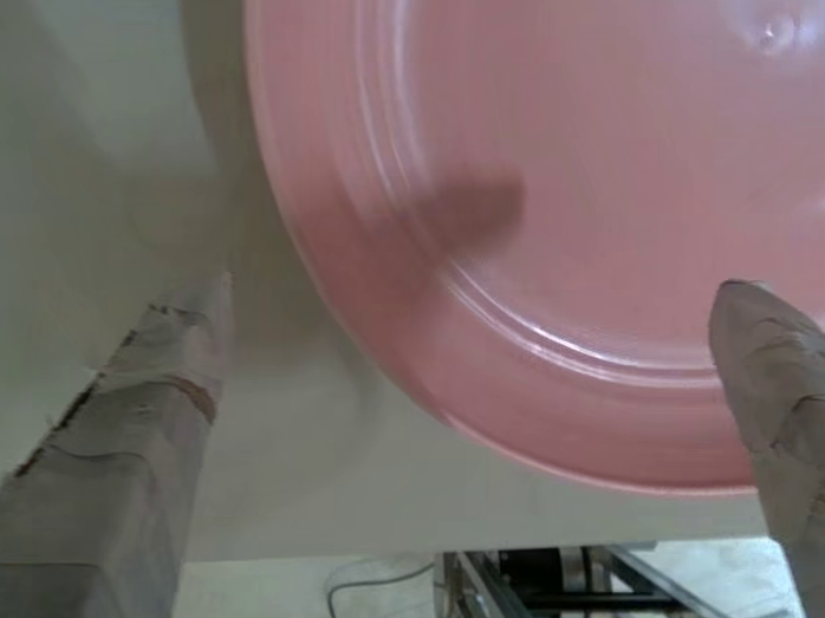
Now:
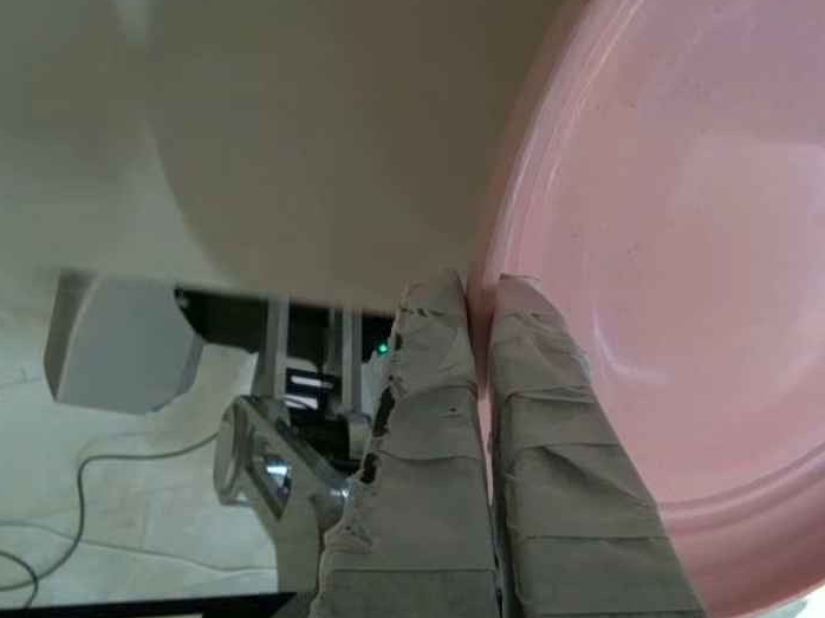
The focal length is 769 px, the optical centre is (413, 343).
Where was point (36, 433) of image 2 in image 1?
[286, 568]
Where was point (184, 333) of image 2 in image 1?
hidden
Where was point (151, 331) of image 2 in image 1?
hidden
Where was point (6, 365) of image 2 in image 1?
hidden
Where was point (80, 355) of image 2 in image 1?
hidden
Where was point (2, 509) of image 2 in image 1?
out of view
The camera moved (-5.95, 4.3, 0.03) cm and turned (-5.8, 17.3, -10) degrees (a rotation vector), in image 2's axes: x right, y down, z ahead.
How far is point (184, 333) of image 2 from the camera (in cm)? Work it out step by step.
Same point in image 1: hidden, so can't triangulate
Depth by eye ≈ 103.8 cm
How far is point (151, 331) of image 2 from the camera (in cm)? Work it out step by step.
Same point in image 1: hidden, so can't triangulate
Depth by eye ≈ 101.3 cm
